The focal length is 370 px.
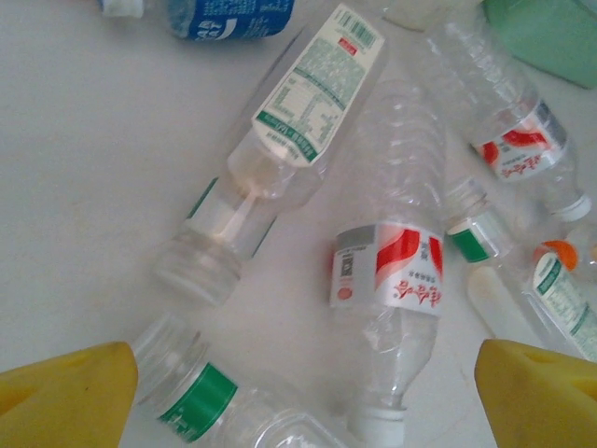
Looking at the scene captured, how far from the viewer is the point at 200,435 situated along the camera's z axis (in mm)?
157

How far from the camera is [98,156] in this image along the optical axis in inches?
8.05

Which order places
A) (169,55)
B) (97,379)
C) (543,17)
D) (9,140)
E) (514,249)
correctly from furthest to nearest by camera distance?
1. (543,17)
2. (514,249)
3. (169,55)
4. (9,140)
5. (97,379)

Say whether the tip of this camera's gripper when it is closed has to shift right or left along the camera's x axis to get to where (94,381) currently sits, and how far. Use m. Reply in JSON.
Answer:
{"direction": "left", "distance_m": 0.045}

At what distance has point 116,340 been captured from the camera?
0.617ft

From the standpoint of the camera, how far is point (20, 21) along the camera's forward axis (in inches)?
7.99

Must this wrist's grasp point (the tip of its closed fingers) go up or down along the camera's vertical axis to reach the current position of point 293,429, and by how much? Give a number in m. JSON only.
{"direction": "down", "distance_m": 0.056}

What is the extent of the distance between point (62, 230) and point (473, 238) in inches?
10.45

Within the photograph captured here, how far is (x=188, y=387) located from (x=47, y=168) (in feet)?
0.448

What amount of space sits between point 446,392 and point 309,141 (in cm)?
21.5

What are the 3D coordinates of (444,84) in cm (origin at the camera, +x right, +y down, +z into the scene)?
(12.9, -12.3, 32.2)

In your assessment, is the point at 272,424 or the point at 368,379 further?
the point at 368,379

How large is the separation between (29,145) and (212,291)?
126mm

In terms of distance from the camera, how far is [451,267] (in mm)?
305

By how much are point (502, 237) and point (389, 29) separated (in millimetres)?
212

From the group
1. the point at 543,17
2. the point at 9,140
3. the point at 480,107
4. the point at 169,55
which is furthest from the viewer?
the point at 543,17

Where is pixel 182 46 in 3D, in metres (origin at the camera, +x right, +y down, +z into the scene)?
(-0.077, -0.118, 0.242)

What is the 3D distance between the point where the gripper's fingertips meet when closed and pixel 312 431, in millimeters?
93

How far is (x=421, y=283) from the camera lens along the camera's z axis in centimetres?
20.4

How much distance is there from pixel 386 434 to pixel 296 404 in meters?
0.060

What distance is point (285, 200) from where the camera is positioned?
0.202m

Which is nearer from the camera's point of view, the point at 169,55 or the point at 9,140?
the point at 9,140

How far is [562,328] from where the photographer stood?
253 millimetres

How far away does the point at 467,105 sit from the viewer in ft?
1.053

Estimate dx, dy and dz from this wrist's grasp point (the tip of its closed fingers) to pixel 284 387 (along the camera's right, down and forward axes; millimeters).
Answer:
(-9, 46, 87)

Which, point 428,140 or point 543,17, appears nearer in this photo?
point 428,140

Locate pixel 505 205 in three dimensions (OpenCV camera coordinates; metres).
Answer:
(0.200, -0.017, 0.354)
